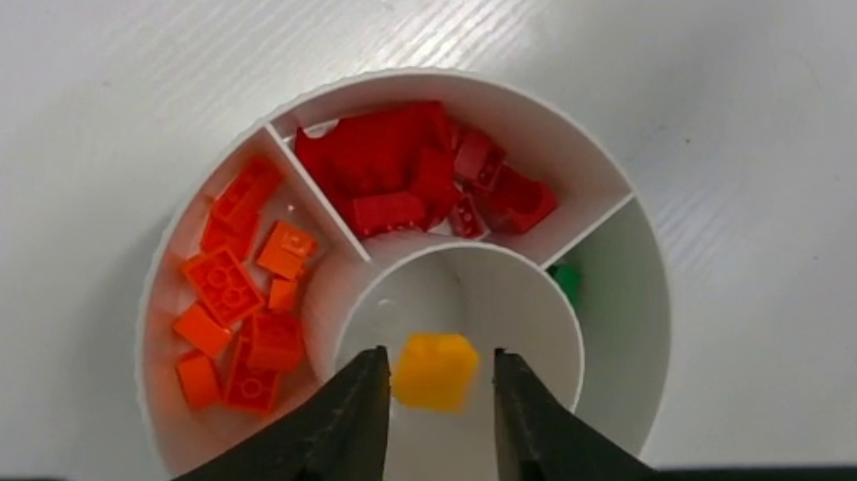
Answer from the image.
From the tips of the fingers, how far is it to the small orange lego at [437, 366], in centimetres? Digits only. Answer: 0.3
